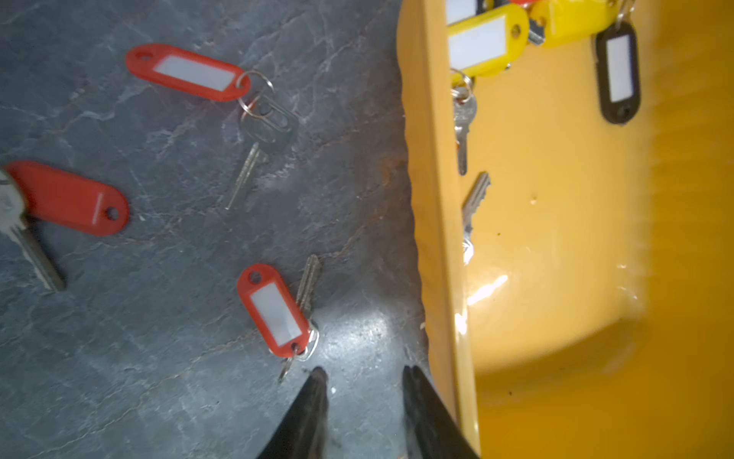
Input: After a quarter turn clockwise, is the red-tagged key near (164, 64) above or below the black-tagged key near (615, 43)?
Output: above
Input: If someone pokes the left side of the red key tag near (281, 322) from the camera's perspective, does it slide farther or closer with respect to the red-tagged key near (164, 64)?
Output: farther
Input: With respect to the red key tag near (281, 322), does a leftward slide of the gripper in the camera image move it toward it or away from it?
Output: toward it
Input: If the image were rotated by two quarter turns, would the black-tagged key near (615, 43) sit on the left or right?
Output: left
